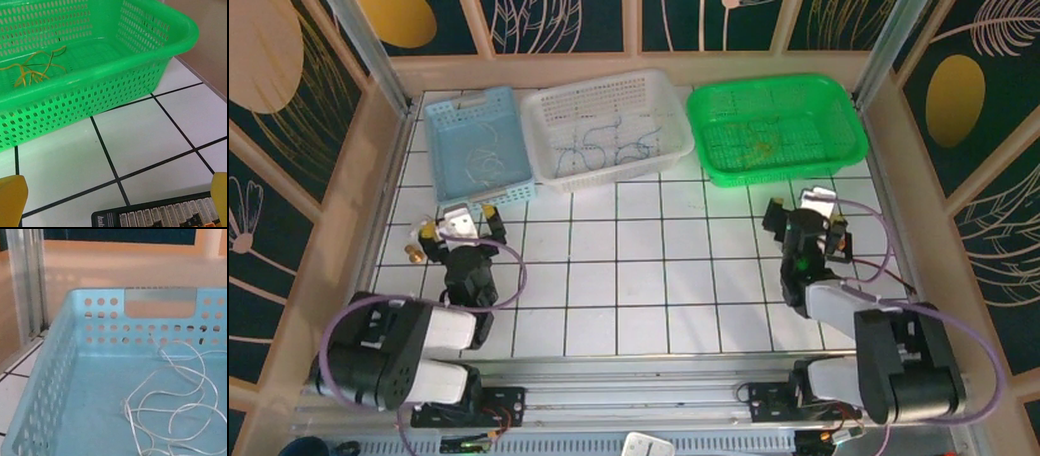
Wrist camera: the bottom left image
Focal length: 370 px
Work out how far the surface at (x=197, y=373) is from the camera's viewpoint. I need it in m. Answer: 0.404 m
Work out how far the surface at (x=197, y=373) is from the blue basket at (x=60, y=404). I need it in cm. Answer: 15.9 cm
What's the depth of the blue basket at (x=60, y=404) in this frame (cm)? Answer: 32.8 cm
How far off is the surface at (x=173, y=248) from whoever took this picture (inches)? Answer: 20.1 in
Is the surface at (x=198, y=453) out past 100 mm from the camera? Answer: yes
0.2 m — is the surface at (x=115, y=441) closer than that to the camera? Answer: no
